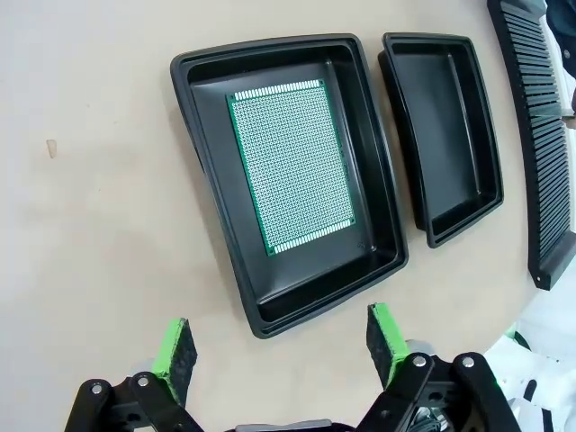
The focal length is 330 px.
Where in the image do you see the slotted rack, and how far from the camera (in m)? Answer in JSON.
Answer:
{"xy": [544, 118], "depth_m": 0.369}

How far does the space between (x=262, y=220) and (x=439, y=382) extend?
16.1 centimetres

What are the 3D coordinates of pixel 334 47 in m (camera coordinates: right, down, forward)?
(0.034, -0.122, 0.207)

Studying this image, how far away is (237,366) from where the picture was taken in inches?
9.12

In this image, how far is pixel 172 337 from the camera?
119 millimetres

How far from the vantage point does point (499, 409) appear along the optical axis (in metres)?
0.067

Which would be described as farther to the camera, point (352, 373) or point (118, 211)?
point (352, 373)

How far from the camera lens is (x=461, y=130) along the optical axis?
0.995 ft

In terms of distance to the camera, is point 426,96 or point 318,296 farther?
point 426,96

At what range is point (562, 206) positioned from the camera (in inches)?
16.70

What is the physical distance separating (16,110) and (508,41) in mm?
539

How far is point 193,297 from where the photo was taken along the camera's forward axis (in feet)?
0.698

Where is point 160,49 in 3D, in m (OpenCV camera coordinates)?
(-0.083, -0.112, 0.184)

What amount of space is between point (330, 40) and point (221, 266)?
0.575 feet

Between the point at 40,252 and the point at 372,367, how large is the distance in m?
0.300

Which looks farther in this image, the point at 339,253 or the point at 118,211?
the point at 339,253

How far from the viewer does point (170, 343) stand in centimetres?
11.6

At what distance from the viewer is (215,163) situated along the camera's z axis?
208 mm
